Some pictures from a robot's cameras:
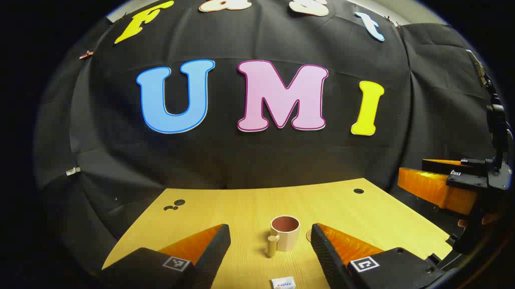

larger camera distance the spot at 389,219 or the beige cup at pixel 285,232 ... spot at 389,219
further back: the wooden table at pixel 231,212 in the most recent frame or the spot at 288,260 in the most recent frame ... wooden table at pixel 231,212 in the most recent frame
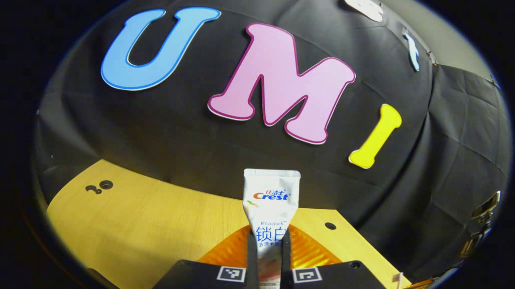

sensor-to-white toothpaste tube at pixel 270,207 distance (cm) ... 11.8
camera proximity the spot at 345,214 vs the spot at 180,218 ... spot at 180,218
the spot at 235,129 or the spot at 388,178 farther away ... spot at 388,178
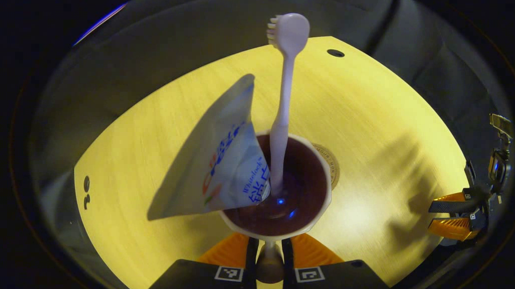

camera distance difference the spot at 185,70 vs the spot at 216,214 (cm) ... 13.3
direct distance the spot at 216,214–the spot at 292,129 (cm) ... 18.9
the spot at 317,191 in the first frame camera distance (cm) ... 68.1
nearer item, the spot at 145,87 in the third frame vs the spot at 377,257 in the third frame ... spot at 377,257 in the third frame
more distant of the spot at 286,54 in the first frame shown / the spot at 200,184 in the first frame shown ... spot at 200,184 in the first frame shown
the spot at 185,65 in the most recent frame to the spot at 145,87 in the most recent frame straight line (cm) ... 11.7
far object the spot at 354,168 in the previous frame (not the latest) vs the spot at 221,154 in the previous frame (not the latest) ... spot at 354,168 in the previous frame (not the latest)
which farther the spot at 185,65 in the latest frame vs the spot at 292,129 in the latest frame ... spot at 185,65 in the latest frame
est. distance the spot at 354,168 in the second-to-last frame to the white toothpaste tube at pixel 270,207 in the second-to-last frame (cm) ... 56.2
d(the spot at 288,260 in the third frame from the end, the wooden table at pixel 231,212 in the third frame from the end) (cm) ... 30.6
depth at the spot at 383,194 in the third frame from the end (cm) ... 56.9
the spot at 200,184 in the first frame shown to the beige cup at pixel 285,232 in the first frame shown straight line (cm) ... 51.6
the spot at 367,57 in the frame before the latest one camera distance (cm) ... 36.1
